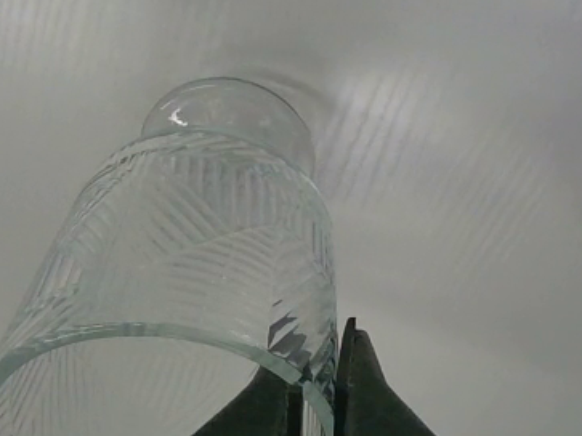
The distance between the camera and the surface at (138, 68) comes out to 221 millimeters.
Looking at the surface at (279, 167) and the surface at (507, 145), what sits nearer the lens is the surface at (279, 167).
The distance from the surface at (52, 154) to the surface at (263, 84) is 84 millimeters.
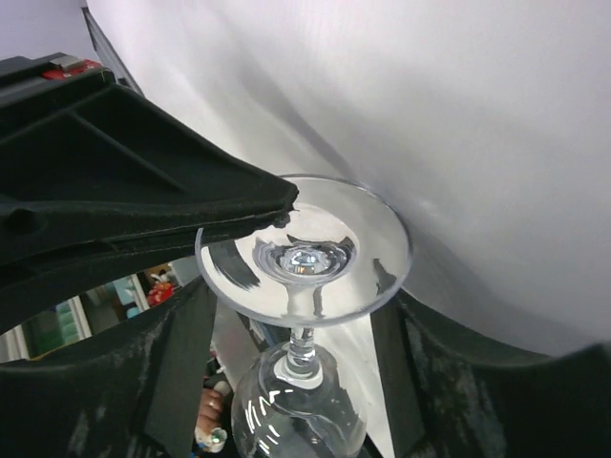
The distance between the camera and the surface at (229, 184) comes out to 132 millimeters.
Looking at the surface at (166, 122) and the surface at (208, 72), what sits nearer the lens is the surface at (166, 122).
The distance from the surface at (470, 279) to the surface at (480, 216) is 23 millimeters.
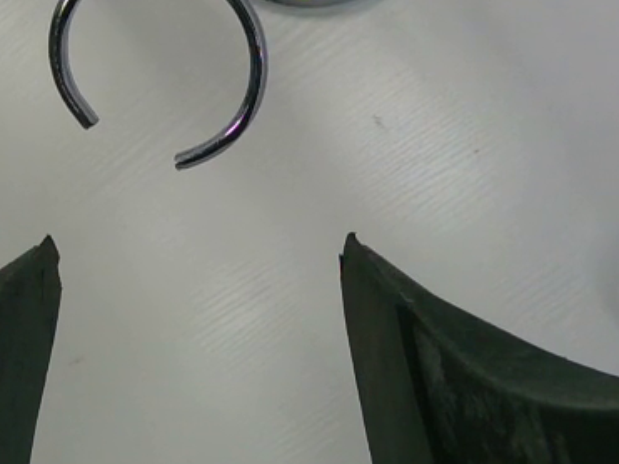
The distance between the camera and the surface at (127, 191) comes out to 373 millimeters.
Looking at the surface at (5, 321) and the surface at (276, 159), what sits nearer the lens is the surface at (5, 321).
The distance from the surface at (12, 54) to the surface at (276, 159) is 162 millimeters.
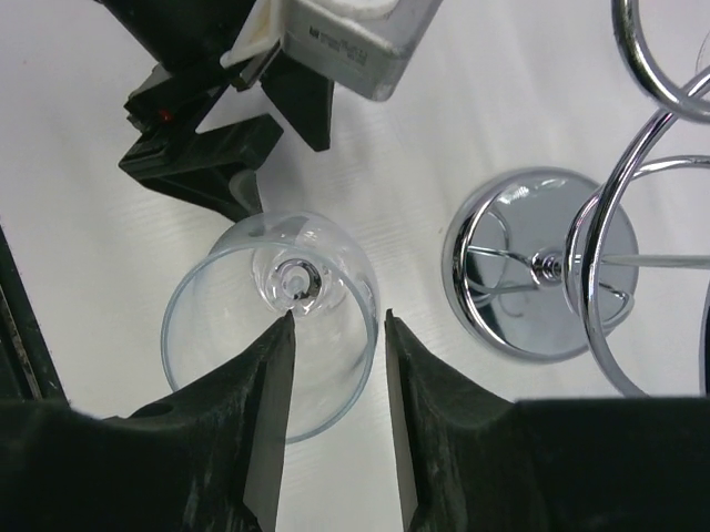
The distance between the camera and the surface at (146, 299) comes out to 316 millimeters.
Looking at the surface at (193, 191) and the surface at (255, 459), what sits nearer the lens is the surface at (255, 459).
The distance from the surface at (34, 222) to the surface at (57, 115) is 77 millimeters.
